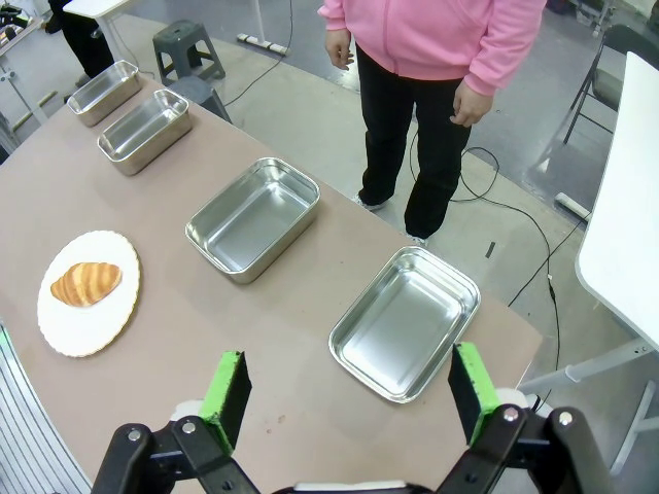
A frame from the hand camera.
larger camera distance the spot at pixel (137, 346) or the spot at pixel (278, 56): the spot at pixel (278, 56)
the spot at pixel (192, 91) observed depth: 144 centimeters
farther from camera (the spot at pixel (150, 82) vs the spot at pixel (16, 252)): the spot at pixel (150, 82)
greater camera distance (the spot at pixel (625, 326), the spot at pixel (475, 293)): the spot at pixel (625, 326)
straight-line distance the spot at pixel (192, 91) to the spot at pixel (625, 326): 225 centimeters
